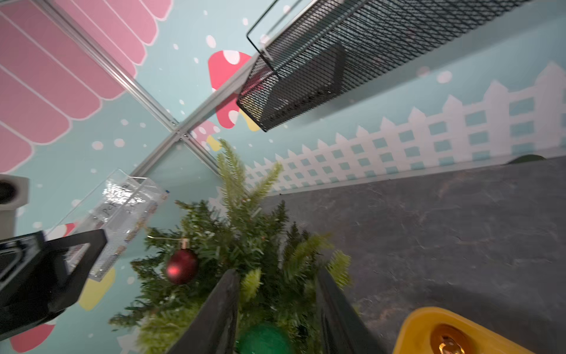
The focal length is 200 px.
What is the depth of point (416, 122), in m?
0.448
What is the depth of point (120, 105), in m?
0.688
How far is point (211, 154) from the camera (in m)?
0.877
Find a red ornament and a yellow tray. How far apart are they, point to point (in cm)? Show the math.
Red ornament: pixel (181, 268), depth: about 17.2 cm
Yellow tray: pixel (423, 320), depth: about 28.6 cm
Difference across the image: about 31.8 cm
Depth difference = 28.6 - 17.2 = 11.4 cm
Distance = sqrt(difference across the image^2 + depth difference^2) = sqrt(31.8^2 + 11.4^2) = 33.8 cm
